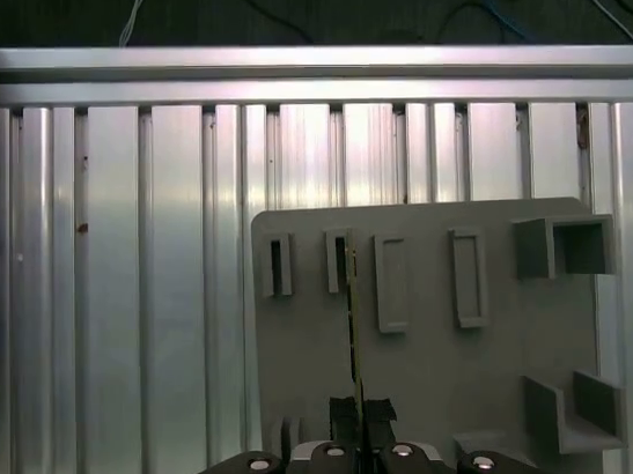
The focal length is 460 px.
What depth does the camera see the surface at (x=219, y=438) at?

280 millimeters or so.

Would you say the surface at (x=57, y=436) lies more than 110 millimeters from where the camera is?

Yes

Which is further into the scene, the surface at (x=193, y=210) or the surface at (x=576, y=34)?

The surface at (x=576, y=34) is further away.

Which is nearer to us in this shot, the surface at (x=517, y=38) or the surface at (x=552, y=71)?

That's the surface at (x=552, y=71).

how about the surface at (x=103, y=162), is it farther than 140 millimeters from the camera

Yes

